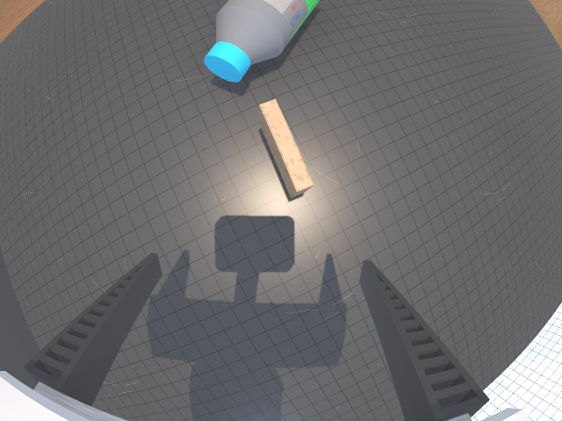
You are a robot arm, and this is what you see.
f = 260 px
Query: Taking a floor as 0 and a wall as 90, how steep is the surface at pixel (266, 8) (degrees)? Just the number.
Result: 23
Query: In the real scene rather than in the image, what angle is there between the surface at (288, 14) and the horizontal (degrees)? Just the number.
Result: 53
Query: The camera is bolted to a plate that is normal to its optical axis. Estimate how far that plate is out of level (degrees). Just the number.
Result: 3
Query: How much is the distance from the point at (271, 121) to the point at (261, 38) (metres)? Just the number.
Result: 0.06
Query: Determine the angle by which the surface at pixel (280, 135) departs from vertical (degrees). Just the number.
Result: 90
